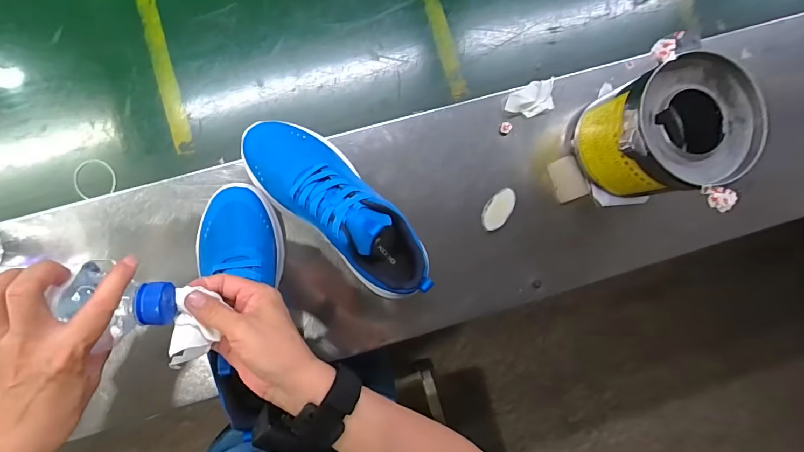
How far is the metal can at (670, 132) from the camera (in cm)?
48.0
